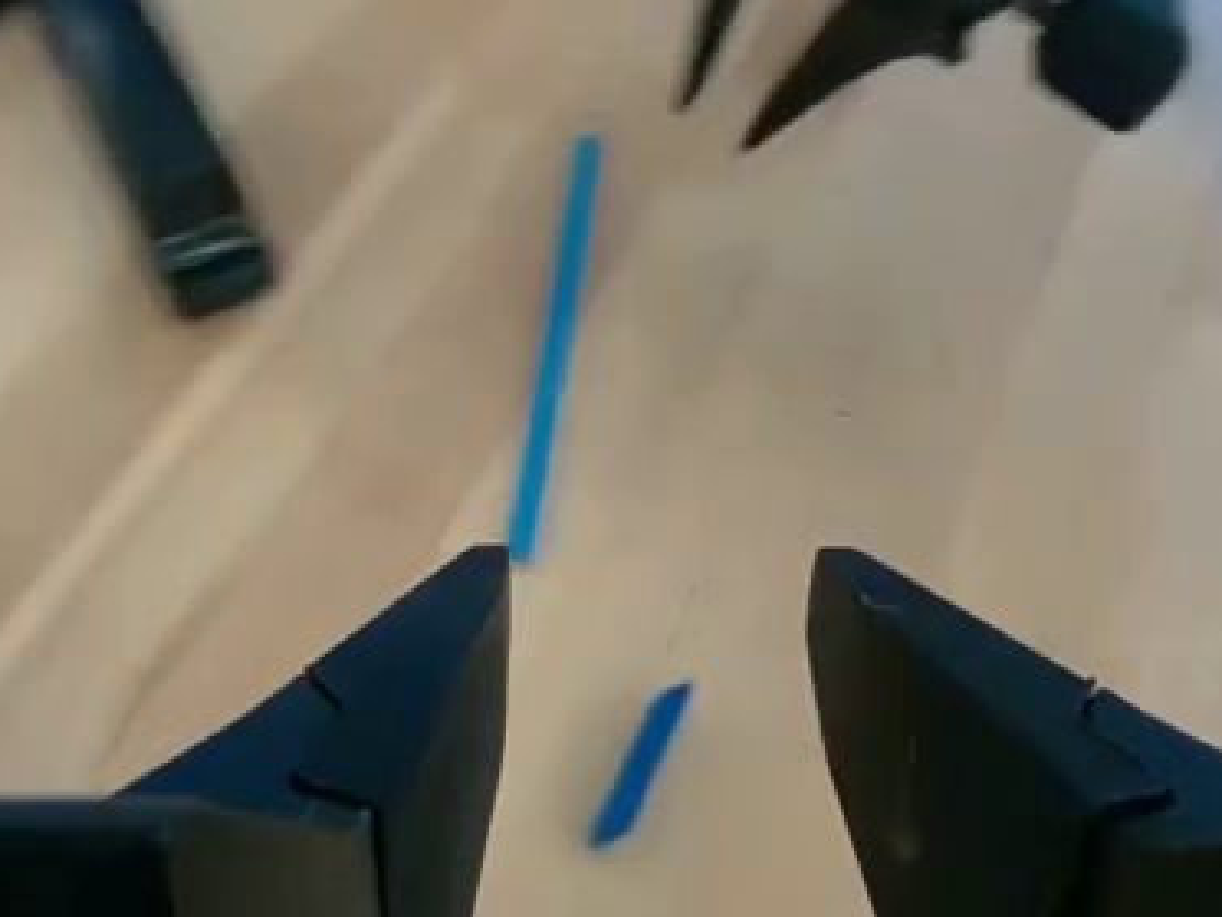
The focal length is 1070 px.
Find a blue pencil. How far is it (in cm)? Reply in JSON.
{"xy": [668, 708], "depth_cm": 30.1}
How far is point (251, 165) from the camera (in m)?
0.370
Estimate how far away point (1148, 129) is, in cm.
42.9
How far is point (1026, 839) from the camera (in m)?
0.064
